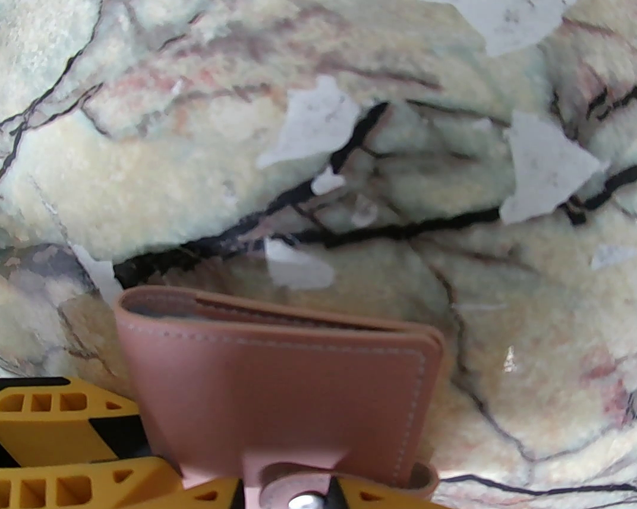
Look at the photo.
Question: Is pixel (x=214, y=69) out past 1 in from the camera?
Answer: yes

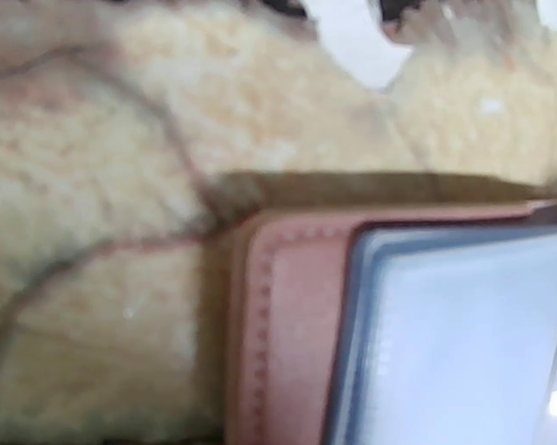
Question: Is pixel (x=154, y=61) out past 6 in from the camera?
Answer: no

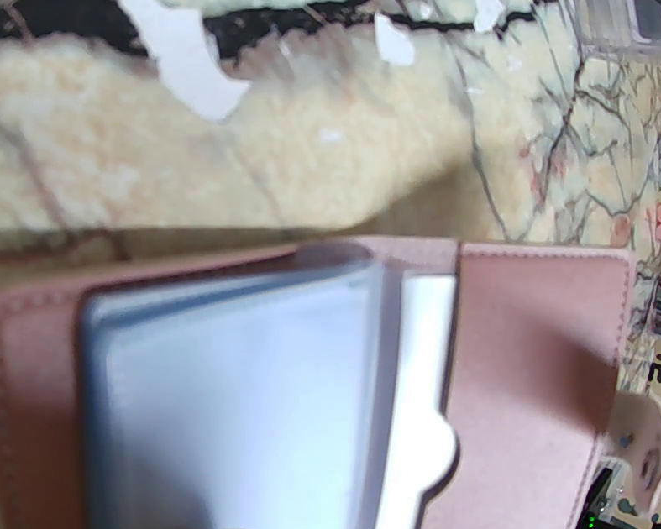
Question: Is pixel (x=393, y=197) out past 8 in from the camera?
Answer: no

